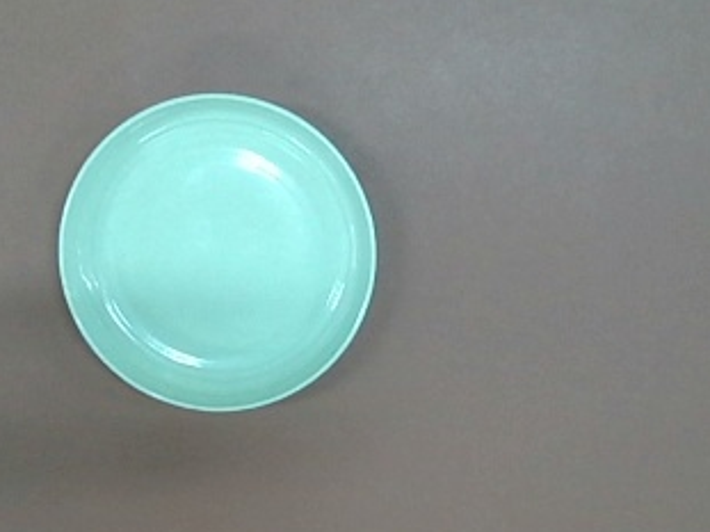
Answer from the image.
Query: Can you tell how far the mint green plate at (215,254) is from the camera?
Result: 57.1 cm
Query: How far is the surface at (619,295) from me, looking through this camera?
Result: 59.1 cm
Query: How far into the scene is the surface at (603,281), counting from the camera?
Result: 59.0 cm
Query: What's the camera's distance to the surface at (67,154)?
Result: 56.3 cm
